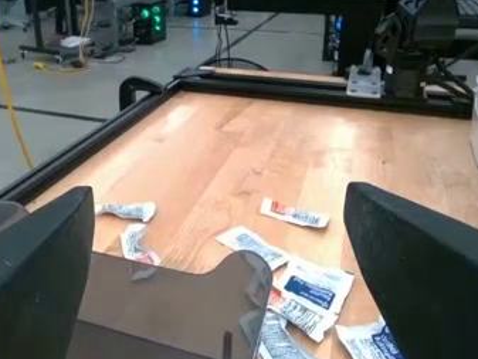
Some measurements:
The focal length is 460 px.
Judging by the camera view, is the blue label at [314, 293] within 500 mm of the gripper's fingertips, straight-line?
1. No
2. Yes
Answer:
2. Yes
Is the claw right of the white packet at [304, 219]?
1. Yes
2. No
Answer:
2. No
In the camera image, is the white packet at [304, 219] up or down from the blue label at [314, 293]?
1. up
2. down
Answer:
1. up
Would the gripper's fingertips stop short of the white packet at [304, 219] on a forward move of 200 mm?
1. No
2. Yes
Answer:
2. Yes
